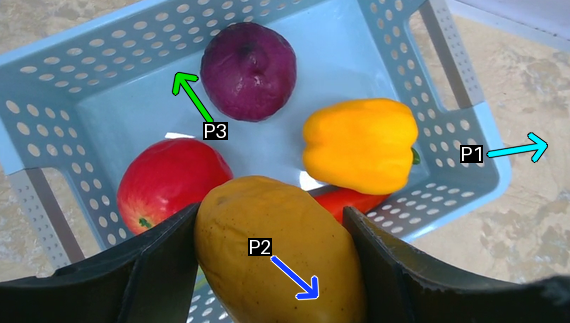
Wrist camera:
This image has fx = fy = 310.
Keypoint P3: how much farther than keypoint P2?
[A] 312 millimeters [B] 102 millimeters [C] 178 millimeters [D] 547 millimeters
C
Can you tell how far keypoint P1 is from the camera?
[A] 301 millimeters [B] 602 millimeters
A
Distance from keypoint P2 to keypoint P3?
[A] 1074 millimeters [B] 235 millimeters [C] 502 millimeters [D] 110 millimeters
B
